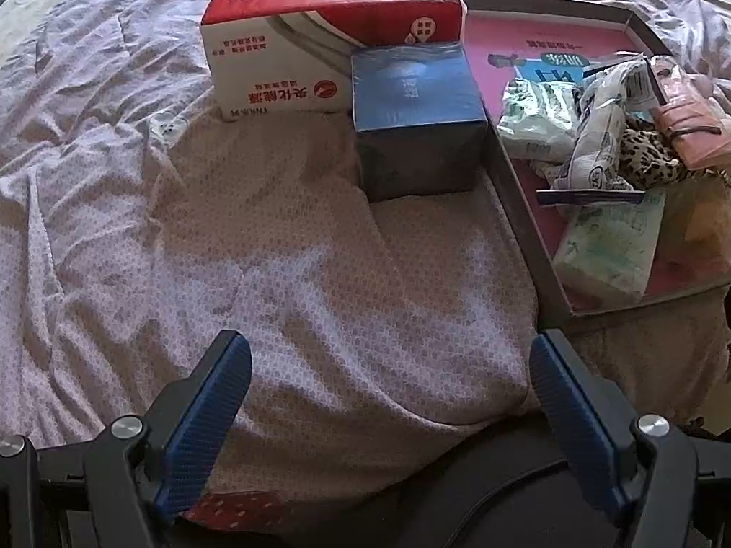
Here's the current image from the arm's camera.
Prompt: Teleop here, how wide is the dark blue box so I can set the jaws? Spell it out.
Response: seventy-three millimetres

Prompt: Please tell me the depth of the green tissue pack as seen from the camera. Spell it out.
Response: two hundred fourteen millimetres

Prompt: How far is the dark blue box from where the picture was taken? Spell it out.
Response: two hundred thirty-six millimetres

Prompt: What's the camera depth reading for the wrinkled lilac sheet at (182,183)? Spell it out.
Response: two hundred sixty-nine millimetres

